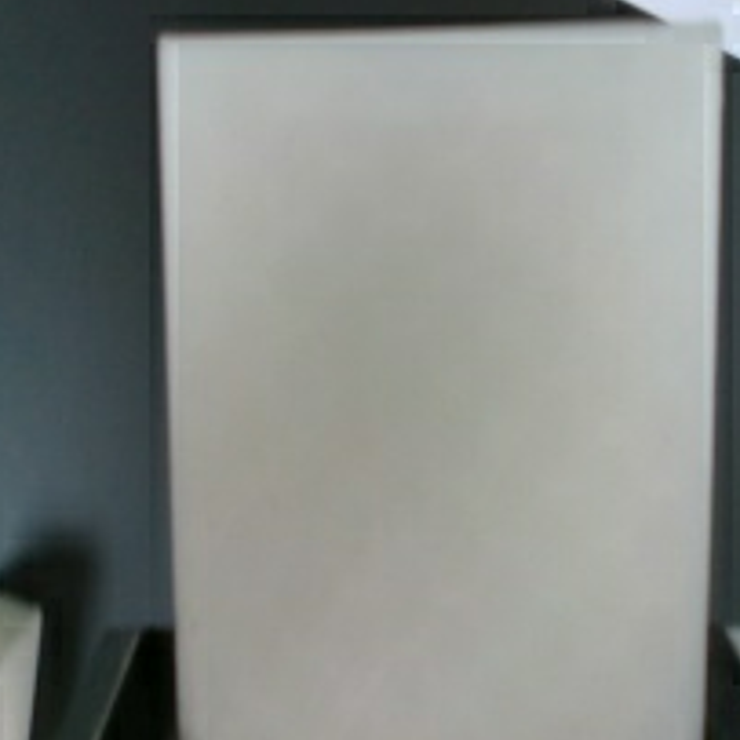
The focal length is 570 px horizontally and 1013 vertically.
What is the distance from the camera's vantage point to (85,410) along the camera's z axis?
0.20 metres

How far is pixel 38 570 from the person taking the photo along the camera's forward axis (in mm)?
203

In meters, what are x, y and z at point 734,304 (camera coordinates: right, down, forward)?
(0.130, -0.013, 0.202)

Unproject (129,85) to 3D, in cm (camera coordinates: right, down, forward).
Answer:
(-7.9, -5.2, 19.1)

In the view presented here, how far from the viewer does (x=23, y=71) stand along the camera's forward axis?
191 mm

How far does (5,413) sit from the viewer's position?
199 mm

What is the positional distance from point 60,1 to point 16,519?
0.324ft

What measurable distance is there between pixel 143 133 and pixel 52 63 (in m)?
0.03

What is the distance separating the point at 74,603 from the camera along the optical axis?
0.20m

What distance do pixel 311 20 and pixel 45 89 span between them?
0.286 feet

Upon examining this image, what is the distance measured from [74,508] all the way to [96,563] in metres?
0.01

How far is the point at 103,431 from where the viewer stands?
200 mm

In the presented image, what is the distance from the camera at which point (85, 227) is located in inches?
7.66

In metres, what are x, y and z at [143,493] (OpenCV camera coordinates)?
(-0.078, 0.024, 0.202)

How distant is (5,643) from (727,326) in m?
0.26

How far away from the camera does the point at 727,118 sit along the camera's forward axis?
0.643 ft

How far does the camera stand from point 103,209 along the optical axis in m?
0.19
